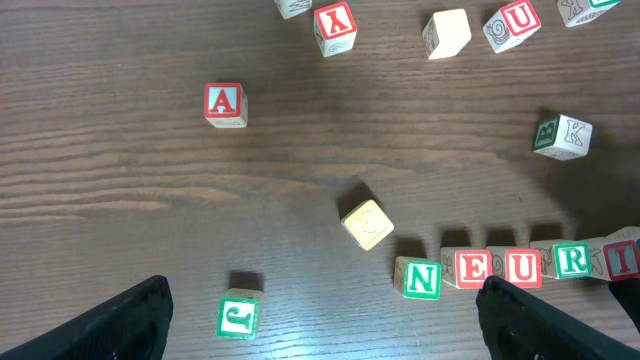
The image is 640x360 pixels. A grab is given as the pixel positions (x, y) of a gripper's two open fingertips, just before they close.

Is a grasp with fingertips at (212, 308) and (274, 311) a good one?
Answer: Yes

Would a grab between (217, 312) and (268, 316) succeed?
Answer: Yes

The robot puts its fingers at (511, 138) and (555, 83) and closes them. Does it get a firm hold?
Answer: No

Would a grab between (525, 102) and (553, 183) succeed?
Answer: Yes

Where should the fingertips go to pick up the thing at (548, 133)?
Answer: [[535, 168], [565, 112]]

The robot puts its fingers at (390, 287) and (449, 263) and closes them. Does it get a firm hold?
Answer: No

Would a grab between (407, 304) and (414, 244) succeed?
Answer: Yes

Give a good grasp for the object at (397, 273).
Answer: [[397, 239], [426, 311]]

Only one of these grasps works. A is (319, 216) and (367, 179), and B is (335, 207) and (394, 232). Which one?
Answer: B

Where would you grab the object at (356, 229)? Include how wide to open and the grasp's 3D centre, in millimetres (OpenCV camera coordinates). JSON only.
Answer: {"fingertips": [[339, 242], [387, 205]], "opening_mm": 53, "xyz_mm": [36, 38, 283]}

